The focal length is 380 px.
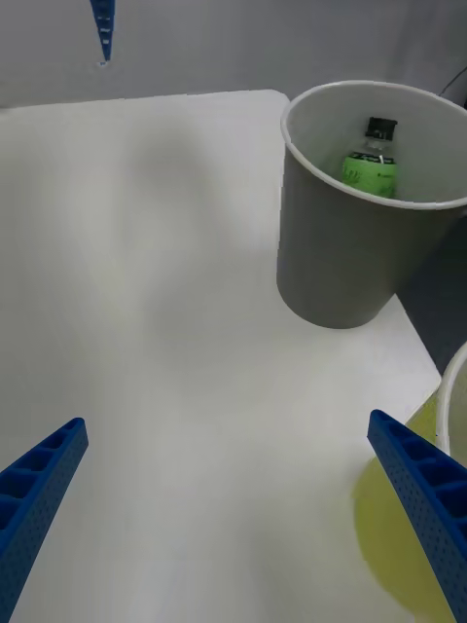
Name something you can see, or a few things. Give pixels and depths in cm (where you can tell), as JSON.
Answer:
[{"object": "bottle", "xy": [370, 169], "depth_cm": 42.9}, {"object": "green bin", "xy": [403, 526]}, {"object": "gray bin", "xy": [330, 263], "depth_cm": 40.3}]

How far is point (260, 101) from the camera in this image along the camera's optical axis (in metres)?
0.826

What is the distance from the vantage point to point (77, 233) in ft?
1.923

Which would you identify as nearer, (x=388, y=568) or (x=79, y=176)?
(x=388, y=568)

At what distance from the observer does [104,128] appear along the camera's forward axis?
0.747 metres

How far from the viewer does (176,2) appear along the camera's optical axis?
1370mm

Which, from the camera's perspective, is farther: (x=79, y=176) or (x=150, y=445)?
(x=79, y=176)

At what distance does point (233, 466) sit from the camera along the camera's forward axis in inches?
16.06

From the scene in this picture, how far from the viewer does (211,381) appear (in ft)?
1.517

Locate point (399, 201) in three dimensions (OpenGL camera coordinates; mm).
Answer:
(137, 91, -307)

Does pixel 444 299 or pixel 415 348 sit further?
pixel 444 299

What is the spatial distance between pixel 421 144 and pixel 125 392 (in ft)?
1.471

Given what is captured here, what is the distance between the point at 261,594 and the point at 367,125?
1.672 ft

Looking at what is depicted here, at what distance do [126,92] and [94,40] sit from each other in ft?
0.717

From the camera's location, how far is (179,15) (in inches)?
55.25

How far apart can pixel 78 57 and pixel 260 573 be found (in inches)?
68.90

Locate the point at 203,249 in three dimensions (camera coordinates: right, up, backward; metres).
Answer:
(-0.039, 0.098, -0.580)

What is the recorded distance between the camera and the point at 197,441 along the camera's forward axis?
0.422 metres
